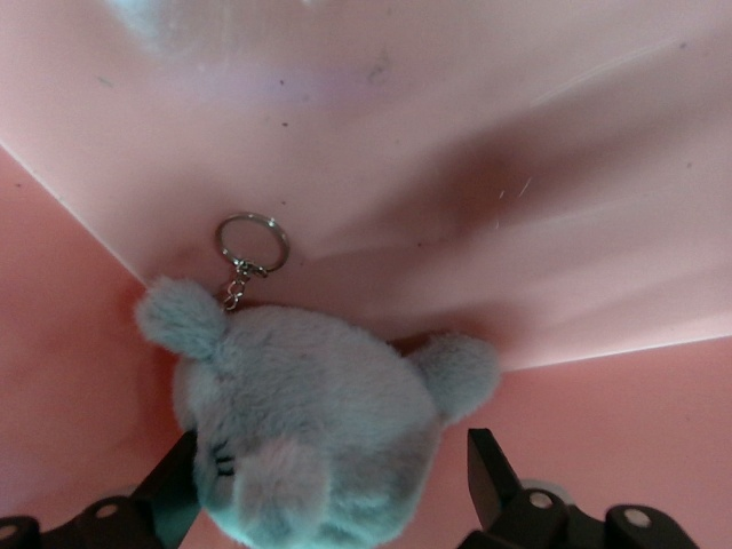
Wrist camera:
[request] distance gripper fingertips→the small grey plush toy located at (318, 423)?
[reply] 1.4 inches.
